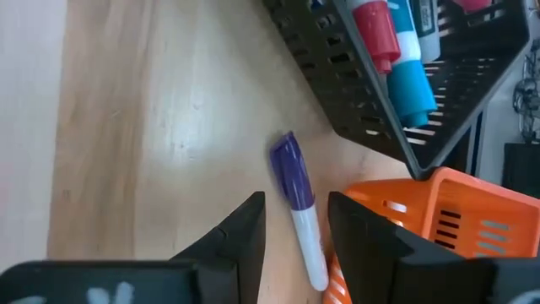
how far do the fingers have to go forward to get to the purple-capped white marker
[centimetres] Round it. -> 2
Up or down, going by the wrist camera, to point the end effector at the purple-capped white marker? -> down
